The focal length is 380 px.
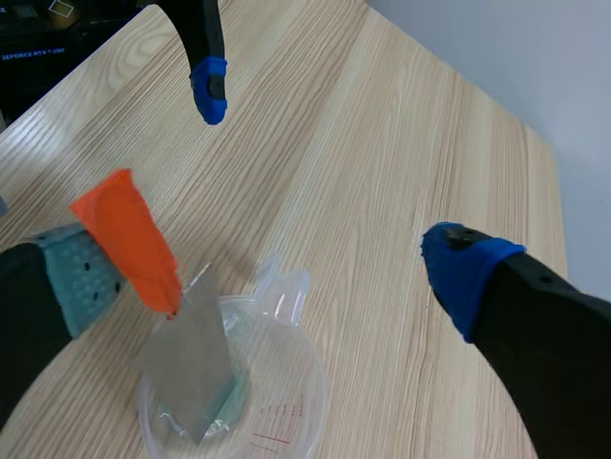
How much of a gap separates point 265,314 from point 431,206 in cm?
24.5

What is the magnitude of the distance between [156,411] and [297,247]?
6.53 inches

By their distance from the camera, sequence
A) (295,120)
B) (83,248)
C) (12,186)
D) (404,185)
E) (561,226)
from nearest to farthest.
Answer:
1. (83,248)
2. (12,186)
3. (295,120)
4. (404,185)
5. (561,226)

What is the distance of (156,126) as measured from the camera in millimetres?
323

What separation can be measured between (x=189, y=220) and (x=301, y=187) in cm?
11.4

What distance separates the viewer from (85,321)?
93 millimetres

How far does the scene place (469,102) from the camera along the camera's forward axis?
57.2 centimetres

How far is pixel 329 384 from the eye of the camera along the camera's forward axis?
11.66 inches

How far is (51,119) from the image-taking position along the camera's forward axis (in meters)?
0.285

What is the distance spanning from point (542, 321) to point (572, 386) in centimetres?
1.2

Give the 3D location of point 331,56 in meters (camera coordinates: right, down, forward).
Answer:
(0.026, -0.214, 0.468)

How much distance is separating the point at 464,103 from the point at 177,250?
481 mm

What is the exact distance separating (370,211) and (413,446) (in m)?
0.216

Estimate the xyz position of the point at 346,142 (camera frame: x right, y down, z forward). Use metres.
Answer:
(0.039, -0.094, 0.417)

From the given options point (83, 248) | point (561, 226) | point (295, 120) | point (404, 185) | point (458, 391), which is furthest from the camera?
point (561, 226)

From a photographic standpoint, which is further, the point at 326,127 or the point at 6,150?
the point at 326,127

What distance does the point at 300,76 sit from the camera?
16.89 inches

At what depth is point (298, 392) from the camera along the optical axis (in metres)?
0.282

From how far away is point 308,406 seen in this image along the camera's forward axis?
0.281 metres

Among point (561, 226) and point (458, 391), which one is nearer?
point (458, 391)

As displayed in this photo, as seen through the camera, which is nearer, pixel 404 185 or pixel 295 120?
pixel 295 120

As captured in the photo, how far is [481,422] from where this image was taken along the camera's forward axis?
1.127 ft

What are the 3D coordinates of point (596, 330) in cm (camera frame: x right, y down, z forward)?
(4.8, 1.7, 6.2)
